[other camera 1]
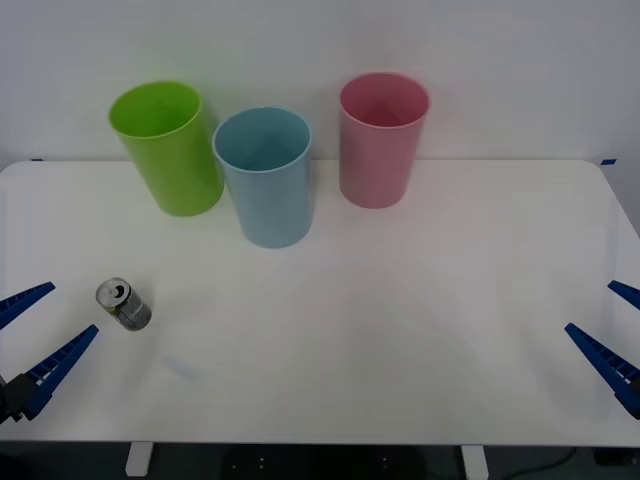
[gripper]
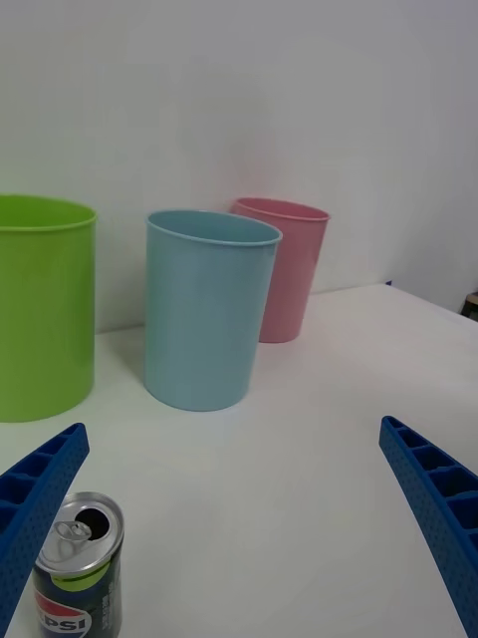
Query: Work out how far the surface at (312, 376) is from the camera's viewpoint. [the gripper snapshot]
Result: Around 24.2 inches.
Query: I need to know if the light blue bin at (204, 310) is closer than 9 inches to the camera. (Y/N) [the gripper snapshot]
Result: N.
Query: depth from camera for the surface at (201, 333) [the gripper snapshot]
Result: Around 17.8 inches.
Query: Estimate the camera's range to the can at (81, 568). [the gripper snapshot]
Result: Around 8.2 inches.
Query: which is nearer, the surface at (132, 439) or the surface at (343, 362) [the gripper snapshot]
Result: The surface at (132, 439).
